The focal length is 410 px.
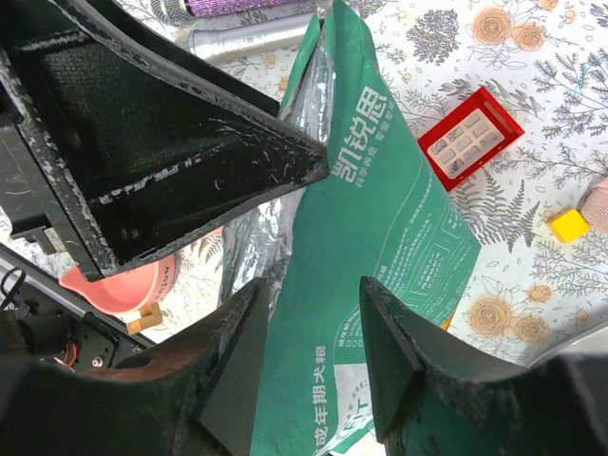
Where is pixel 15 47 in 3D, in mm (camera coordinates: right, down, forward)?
(-66, -42, 96)

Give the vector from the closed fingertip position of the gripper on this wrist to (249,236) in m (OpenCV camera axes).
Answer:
(-0.025, -0.017, 0.013)

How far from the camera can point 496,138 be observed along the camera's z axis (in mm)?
433

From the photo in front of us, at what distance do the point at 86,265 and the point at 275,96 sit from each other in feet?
1.409

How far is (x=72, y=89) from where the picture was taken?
0.107m

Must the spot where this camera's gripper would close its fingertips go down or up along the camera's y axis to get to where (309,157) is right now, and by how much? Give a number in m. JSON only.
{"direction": "up", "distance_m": 0.044}

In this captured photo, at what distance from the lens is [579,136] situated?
0.412 meters

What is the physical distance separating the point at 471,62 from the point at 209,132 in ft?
1.350

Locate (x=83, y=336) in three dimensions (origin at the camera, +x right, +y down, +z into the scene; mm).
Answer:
(-315, 155, 589)

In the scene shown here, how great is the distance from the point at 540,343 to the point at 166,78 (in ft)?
1.478

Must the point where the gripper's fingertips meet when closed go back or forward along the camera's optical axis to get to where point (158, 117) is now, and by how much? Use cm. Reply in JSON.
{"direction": "back", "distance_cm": 3.1}

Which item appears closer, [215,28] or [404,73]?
[404,73]

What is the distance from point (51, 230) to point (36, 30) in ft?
0.182

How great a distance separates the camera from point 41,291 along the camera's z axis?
2.022ft

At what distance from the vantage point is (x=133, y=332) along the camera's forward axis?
0.522 metres

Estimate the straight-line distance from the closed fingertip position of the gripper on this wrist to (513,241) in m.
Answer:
0.357

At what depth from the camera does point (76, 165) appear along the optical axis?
0.110m

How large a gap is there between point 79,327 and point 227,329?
594mm

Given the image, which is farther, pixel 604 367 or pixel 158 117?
pixel 158 117

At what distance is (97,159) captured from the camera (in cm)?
11.7

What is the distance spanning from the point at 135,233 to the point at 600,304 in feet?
1.493

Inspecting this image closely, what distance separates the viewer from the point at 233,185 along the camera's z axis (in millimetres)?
136

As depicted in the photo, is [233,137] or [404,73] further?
[404,73]

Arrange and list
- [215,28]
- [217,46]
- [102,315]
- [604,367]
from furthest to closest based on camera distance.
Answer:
[102,315], [215,28], [217,46], [604,367]

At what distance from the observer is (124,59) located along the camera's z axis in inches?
4.20

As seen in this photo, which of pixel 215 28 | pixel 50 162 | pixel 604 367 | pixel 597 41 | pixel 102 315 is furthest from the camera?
pixel 102 315

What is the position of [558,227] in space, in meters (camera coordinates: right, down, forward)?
(0.251, 0.000, 0.396)
